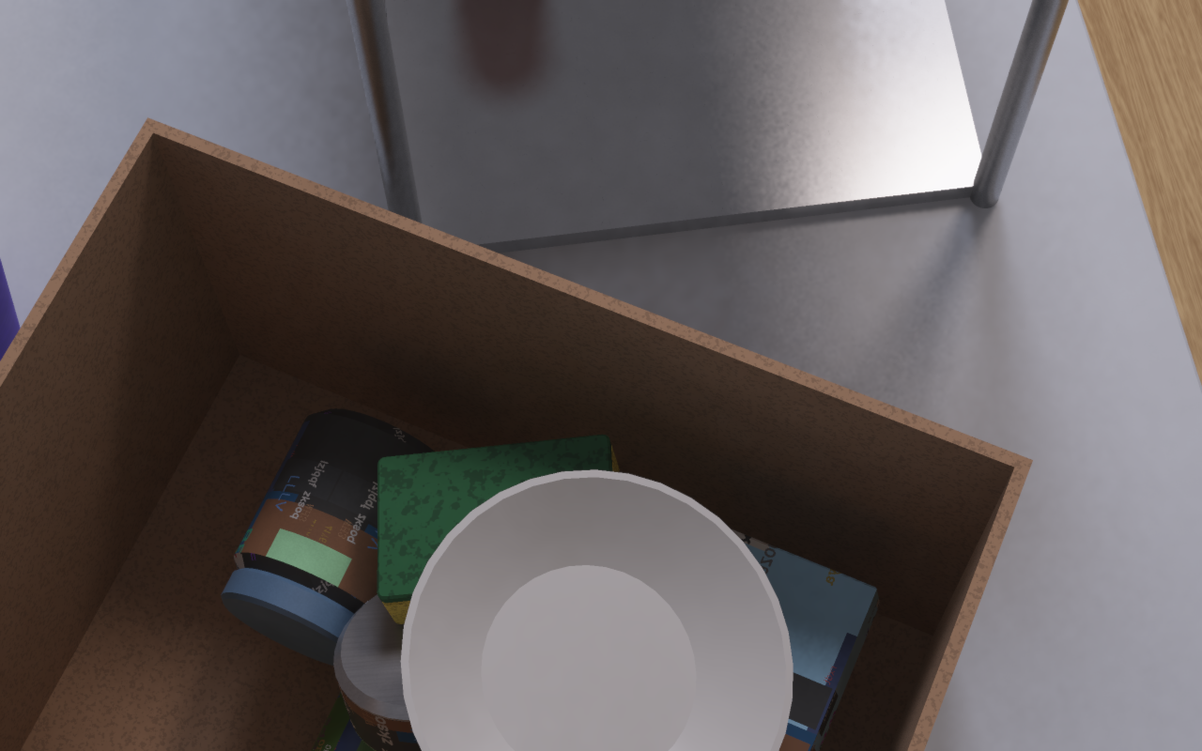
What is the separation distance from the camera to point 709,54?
110.5cm

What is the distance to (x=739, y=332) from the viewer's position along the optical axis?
105.1 centimetres

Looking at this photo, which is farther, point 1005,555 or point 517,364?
point 1005,555

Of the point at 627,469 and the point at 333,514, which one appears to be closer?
the point at 333,514

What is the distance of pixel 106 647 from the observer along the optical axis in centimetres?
98.2

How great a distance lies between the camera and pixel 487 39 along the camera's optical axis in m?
1.109

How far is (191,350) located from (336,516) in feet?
0.449

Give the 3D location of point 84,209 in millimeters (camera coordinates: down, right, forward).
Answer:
(-86, -269, 1082)

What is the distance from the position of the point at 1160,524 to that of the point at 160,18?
1.932 ft

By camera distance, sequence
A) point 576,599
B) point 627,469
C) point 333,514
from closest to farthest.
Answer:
point 576,599 < point 333,514 < point 627,469

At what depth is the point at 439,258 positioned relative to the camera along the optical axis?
83.7 centimetres

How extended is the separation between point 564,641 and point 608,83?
38.3 cm

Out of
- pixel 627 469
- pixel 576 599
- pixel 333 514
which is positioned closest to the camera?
pixel 576 599

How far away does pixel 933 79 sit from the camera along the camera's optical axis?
43.23 inches

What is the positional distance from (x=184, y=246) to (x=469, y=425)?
16.3cm

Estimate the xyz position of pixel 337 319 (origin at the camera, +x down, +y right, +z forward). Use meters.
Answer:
(-0.025, -0.120, 0.944)

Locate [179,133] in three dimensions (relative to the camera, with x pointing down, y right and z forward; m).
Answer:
(-0.098, -0.171, 0.846)

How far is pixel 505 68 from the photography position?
1.101m

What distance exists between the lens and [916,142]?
3.551 ft

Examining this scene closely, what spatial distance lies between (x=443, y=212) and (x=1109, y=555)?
0.373 meters

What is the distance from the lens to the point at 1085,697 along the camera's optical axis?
3.194 ft

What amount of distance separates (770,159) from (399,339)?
0.818 feet
